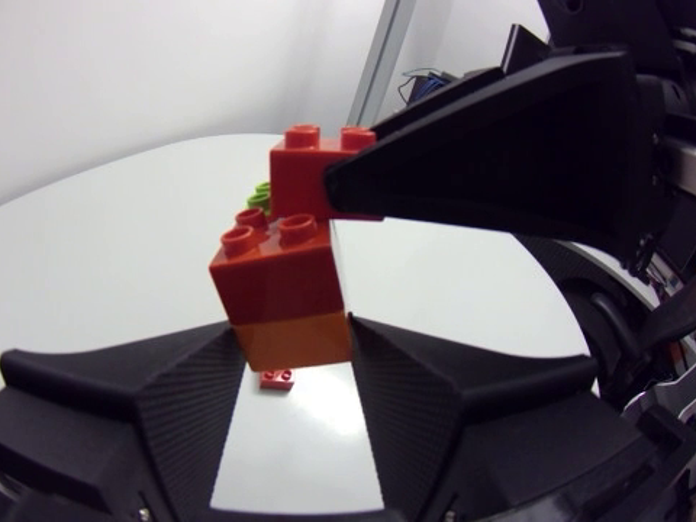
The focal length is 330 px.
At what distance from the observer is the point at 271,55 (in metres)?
0.692

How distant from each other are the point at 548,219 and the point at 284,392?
0.975 feet

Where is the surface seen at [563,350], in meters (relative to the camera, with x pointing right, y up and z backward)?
(0.399, -0.166, -0.493)

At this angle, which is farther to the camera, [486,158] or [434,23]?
[434,23]

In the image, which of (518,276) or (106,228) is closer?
(106,228)

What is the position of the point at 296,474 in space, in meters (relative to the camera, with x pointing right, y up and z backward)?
(-0.038, -0.192, -0.248)

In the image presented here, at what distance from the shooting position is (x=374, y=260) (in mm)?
510

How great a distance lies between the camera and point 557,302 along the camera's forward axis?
1.977 feet

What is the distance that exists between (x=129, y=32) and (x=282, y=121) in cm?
55.4

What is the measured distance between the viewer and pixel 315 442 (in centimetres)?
27.8

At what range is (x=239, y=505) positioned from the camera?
0.688ft

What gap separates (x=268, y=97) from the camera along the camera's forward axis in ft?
2.581

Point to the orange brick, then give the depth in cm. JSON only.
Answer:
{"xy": [295, 338], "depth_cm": 9.4}

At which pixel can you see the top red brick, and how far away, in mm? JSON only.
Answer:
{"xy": [309, 171], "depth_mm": 83}

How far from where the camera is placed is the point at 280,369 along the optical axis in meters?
0.100

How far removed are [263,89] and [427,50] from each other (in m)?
1.046

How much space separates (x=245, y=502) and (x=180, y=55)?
27.88 inches

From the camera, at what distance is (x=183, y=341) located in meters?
0.068

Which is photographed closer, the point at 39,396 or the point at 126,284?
the point at 39,396
